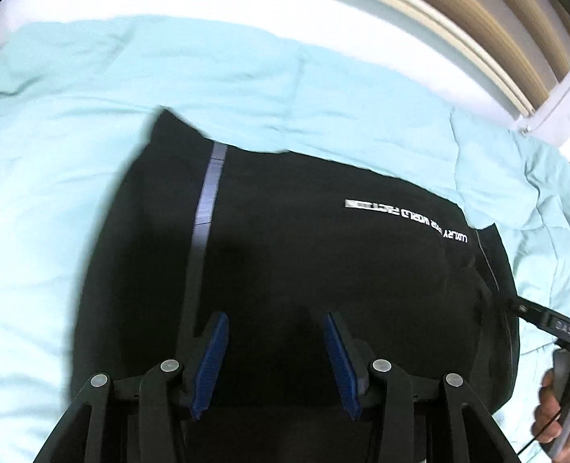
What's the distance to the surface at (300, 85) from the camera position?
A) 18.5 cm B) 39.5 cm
B

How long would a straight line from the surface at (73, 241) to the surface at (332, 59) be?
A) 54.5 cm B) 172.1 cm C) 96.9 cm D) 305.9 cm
A

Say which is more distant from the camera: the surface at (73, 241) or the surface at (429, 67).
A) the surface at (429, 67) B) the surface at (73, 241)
A

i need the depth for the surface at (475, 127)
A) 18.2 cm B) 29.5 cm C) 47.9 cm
C

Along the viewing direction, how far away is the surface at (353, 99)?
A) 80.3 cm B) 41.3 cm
B

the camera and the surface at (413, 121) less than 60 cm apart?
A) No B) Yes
B

